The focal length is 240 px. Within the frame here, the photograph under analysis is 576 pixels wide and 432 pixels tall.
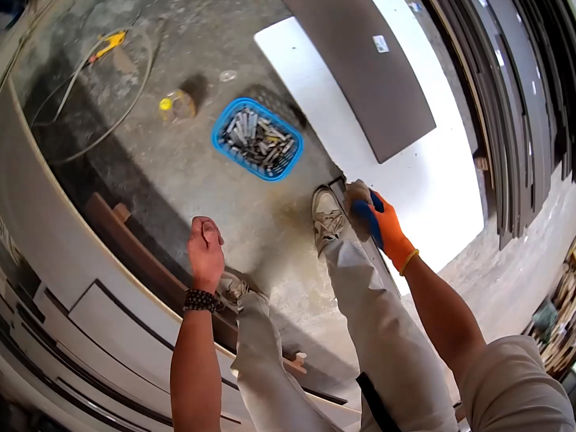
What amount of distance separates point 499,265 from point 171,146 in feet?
7.190

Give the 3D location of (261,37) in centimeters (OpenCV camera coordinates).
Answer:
(-8.4, -51.4, 56.3)

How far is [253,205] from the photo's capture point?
850mm

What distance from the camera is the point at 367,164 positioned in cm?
74.9

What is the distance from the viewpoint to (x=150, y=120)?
2.218 ft

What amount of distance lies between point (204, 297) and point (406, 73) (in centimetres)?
86.8

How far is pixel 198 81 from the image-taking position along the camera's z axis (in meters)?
0.684

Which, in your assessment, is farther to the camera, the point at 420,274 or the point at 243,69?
the point at 243,69

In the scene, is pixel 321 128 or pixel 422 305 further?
pixel 321 128

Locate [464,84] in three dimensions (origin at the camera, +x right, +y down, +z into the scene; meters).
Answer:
(0.771, -0.583, 0.748)

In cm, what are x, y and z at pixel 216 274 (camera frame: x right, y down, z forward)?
(-13.1, 10.6, 42.4)

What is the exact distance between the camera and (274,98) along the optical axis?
0.738 meters

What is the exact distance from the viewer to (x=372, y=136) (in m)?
0.717

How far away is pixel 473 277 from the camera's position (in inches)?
50.17

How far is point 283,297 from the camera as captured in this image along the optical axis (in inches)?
39.47

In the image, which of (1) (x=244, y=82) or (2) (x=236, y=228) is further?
(2) (x=236, y=228)

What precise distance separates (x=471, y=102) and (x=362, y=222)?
88.6cm

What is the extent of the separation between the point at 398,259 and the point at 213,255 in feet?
1.164

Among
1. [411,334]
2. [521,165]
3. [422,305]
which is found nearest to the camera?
[422,305]

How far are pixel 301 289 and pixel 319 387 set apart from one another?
0.855 metres

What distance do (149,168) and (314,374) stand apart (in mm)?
1355

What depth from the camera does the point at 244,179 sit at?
31.89 inches

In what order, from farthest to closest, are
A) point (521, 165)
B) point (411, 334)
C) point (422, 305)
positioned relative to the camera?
1. point (521, 165)
2. point (411, 334)
3. point (422, 305)
